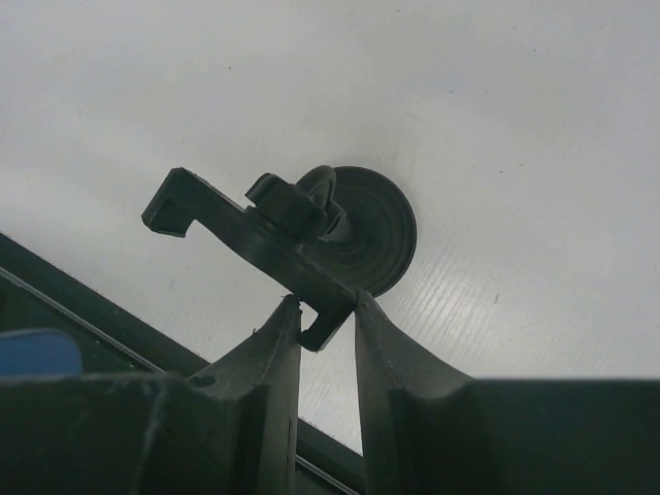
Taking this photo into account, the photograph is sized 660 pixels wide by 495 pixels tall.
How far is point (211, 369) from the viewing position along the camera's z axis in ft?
0.267

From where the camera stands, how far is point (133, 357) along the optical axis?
36.3cm

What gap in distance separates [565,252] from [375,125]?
0.601ft

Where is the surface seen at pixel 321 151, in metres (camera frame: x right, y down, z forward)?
(-0.009, -0.087, 0.342)

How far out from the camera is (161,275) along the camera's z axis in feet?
1.179

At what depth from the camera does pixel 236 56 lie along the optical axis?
13.93 inches

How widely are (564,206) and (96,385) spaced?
0.352 meters

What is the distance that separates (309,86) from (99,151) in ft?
0.669

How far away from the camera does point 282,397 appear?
0.089 m

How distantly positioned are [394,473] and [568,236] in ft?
1.012

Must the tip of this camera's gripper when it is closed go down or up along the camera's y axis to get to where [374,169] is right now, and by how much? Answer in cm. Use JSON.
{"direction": "up", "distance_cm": 8.7}

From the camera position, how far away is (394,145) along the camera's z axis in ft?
1.097

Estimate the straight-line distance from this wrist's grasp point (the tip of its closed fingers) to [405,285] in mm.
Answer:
192

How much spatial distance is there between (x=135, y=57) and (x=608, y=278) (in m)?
0.448

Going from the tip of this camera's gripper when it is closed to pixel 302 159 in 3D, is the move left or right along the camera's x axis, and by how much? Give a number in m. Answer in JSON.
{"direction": "left", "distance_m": 0.023}

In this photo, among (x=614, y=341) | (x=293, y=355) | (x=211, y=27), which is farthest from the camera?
(x=211, y=27)

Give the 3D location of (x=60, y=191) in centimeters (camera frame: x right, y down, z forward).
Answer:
(-25.5, -5.8, 37.4)

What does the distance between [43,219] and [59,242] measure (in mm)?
28

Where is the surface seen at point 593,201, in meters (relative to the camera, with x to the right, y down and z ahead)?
(0.206, -0.040, 0.313)

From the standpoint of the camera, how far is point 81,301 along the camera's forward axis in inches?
14.62

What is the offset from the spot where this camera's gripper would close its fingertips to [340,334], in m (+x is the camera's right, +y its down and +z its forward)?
(0.009, 0.051, 0.188)

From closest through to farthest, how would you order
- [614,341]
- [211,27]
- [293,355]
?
[293,355]
[614,341]
[211,27]

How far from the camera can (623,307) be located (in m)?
0.309

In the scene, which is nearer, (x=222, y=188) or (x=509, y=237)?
(x=509, y=237)

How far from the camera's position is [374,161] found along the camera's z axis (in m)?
0.336

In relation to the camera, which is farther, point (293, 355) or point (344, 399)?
point (344, 399)

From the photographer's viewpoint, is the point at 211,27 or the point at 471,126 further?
the point at 211,27
